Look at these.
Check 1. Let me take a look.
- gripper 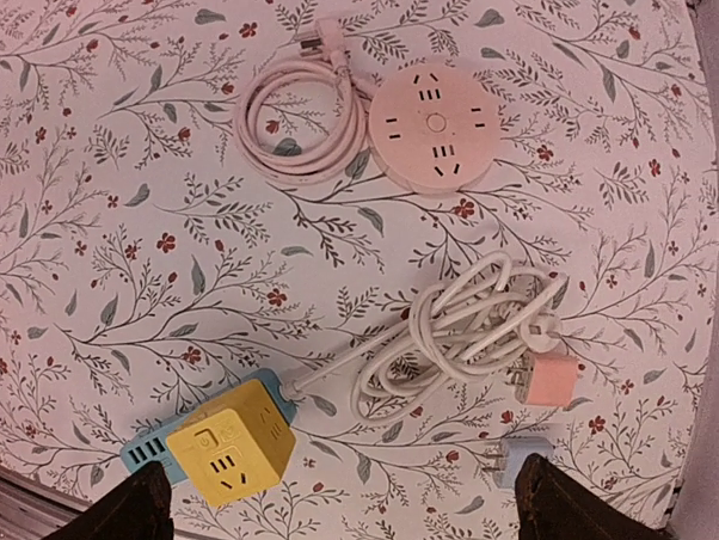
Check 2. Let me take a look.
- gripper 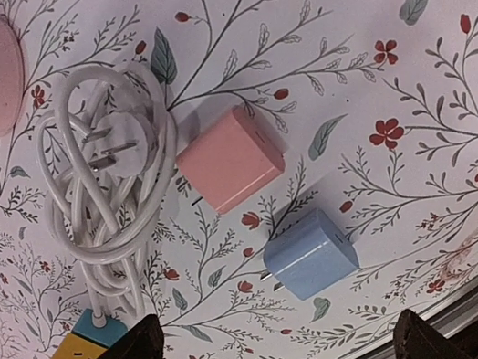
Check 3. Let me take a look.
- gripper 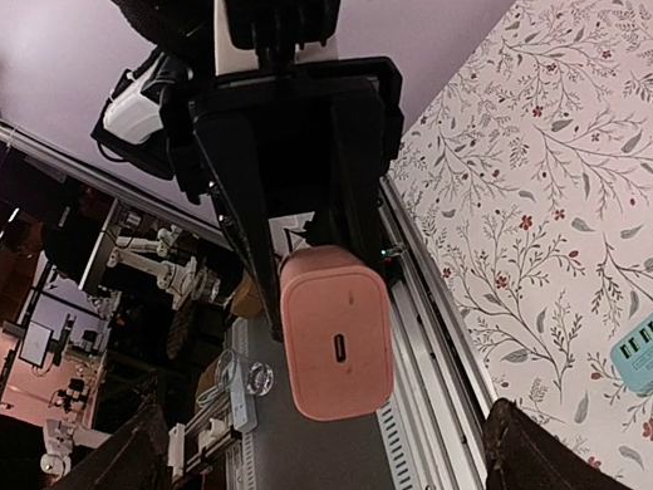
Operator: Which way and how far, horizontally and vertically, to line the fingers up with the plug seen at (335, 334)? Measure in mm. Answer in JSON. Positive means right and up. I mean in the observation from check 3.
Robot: {"right_mm": 3, "up_mm": 14}
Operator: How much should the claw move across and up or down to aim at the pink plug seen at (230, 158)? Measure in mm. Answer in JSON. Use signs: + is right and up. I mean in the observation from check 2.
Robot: {"right_mm": -23, "up_mm": 29}
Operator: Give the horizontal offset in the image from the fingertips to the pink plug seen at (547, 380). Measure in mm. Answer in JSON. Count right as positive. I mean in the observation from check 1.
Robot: {"right_mm": 162}
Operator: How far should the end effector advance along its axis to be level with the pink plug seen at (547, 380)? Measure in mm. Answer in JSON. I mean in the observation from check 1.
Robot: {"answer_mm": 161}
